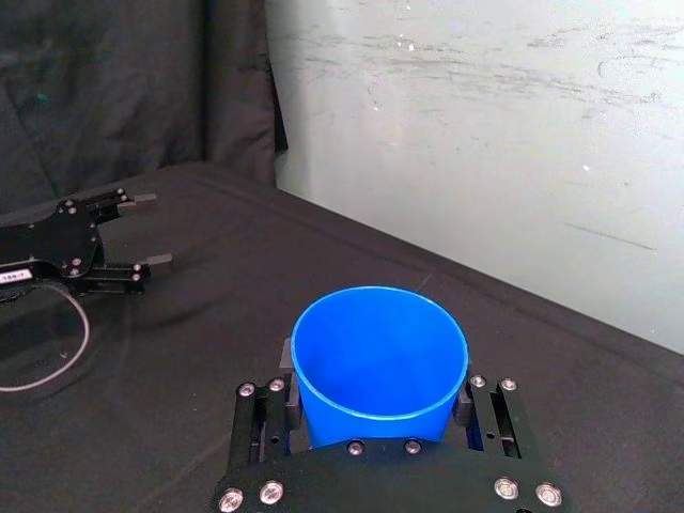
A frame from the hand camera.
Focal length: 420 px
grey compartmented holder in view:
no
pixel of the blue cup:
column 379, row 358
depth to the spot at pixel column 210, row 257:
51.2 centimeters
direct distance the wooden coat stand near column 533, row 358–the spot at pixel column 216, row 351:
not found
